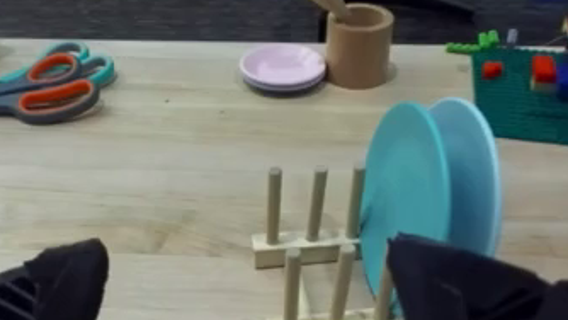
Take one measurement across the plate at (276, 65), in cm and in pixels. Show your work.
Physical size ≈ 7.7 cm
Opposite edges: (240, 65), (323, 65)
Size in pixels = 323 - 240 = 83 px
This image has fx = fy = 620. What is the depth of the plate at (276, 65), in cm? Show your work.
Distance = focal length × physical size / size in pixels = 620 × 7.7 / 83 = 57.5 cm
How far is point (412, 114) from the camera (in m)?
0.321
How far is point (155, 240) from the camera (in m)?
0.418
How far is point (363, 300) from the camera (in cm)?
37.1
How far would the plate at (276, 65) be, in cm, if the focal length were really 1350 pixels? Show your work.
Distance = focal length × physical size / size in pixels = 1350 × 7.7 / 83 = 125.2 cm
